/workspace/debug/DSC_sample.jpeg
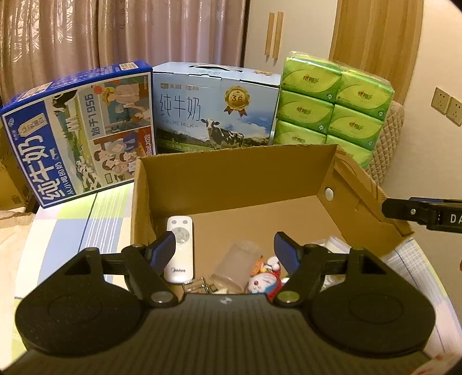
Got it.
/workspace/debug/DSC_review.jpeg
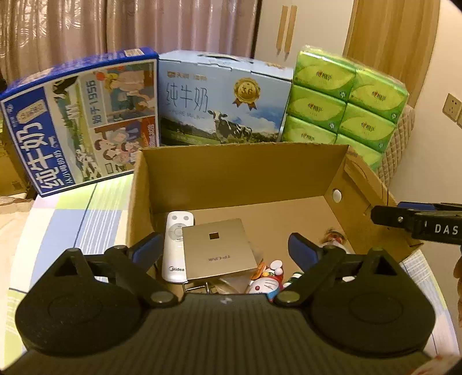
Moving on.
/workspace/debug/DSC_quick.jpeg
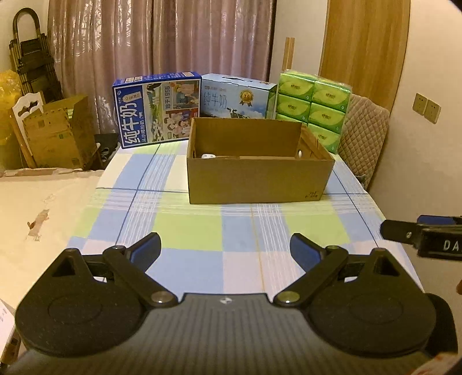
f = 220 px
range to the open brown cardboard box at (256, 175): 45.7 centimeters
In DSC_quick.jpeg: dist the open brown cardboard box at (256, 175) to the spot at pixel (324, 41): 69.3 centimeters
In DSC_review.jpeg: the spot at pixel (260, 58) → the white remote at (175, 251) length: 113.9 centimeters
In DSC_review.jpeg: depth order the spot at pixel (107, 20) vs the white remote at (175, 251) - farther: the spot at pixel (107, 20)
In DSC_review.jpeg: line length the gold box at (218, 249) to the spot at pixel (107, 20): 127.4 centimeters
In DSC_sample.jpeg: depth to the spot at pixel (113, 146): 34.7 centimeters
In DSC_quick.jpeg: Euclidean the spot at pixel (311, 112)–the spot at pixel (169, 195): 55.7 centimeters
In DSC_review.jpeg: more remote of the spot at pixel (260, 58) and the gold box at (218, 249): the spot at pixel (260, 58)
